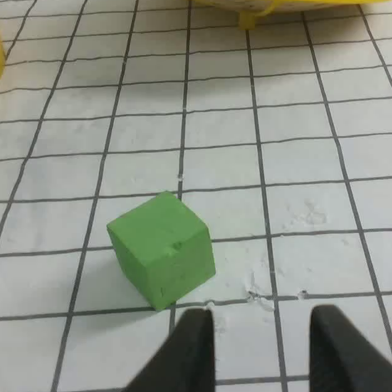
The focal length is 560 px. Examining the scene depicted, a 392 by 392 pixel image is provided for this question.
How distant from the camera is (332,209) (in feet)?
0.99

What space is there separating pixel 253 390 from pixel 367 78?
250 mm

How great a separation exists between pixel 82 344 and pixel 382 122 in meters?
0.23

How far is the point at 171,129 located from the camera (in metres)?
0.38

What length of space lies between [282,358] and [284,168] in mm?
128

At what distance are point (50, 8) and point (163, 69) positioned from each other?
17.1 cm

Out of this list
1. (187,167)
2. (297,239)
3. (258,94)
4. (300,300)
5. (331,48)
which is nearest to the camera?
(300,300)

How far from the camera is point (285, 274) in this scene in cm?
27.2

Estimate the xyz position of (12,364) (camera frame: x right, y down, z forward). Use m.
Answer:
(-0.081, 0.075, 0.255)

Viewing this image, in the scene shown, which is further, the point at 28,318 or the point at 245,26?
the point at 245,26

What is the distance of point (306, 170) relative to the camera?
1.076 feet

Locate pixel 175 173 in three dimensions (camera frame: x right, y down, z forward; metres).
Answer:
(-0.012, -0.014, 0.340)

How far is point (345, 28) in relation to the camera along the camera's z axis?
449 mm

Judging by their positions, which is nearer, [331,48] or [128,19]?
[331,48]

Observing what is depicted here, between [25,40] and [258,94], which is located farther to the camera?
[25,40]

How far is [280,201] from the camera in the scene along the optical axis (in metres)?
0.31

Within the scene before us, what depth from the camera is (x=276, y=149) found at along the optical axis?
34.6cm

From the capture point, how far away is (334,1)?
1.169 ft

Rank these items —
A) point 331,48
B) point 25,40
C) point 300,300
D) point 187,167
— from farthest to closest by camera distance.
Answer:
point 25,40 → point 331,48 → point 187,167 → point 300,300

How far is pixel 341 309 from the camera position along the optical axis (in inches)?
9.96

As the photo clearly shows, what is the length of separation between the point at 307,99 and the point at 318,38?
0.09 metres

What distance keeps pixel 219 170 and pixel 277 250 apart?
0.245 ft

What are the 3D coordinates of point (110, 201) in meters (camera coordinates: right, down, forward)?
(-0.049, 0.003, 0.329)
